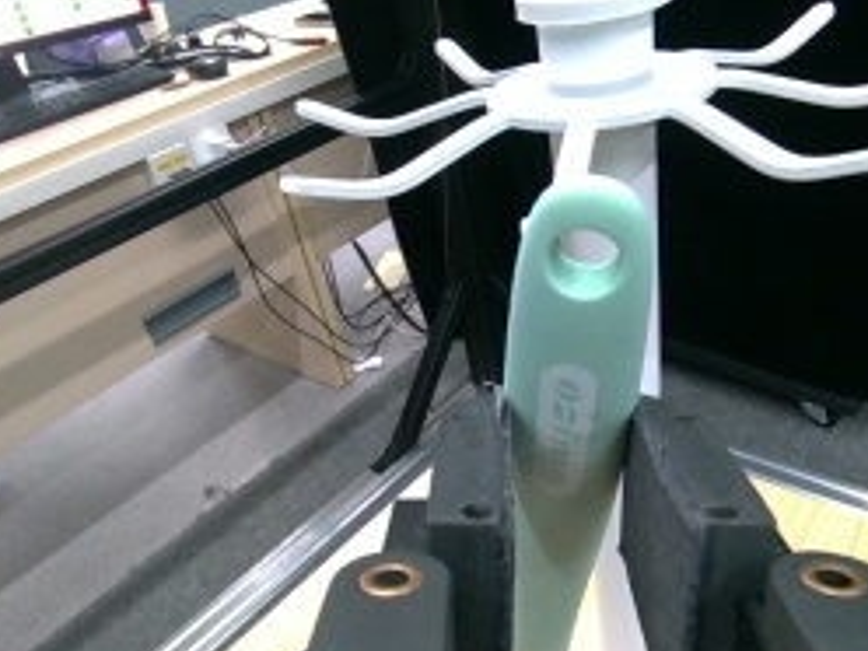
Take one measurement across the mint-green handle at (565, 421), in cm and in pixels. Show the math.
Actual size ~ 1.6 cm
Endpoints: (513, 414), (624, 429)
Size in the image = sqrt((624 - 513)**2 + (429 - 414)**2) = 112 px
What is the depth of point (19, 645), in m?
1.356
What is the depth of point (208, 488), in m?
1.618
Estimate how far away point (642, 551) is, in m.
0.096
